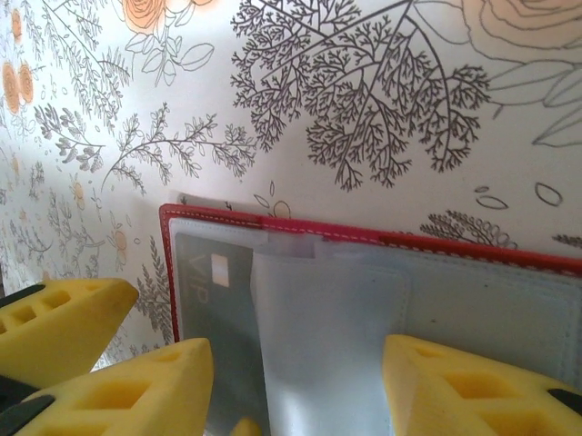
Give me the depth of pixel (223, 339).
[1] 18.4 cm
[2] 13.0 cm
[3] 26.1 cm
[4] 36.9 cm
[2]
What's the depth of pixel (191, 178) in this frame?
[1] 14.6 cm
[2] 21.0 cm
[1]
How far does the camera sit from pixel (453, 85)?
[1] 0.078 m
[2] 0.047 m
[1]
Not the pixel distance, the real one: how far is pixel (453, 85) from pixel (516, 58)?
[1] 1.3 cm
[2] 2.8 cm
[1]
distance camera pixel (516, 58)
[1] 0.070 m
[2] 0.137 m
[1]
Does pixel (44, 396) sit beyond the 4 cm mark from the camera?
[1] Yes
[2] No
[1]
